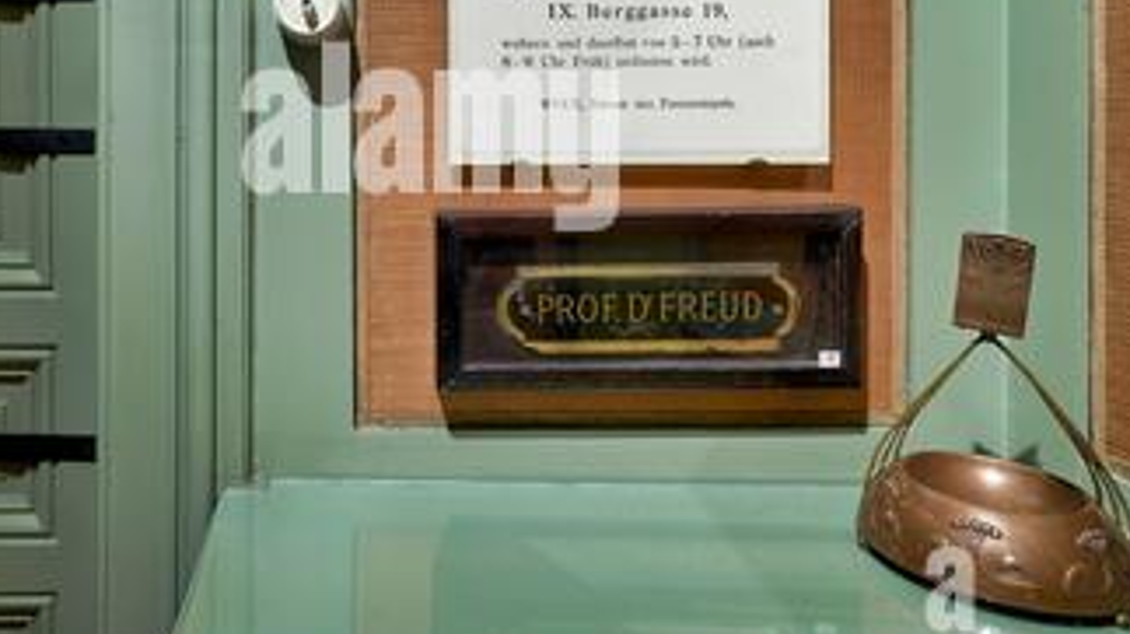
Seen from the camera, of the white paper notice at (638, 12) and the copper ashtray at (1005, 520) the further one is the white paper notice.
The object referred to as the brass nameplate at (652, 302) is roughly 21.8 cm long.
From where the picture was taken, the brass nameplate at (652, 302) is about 70.0 cm away.
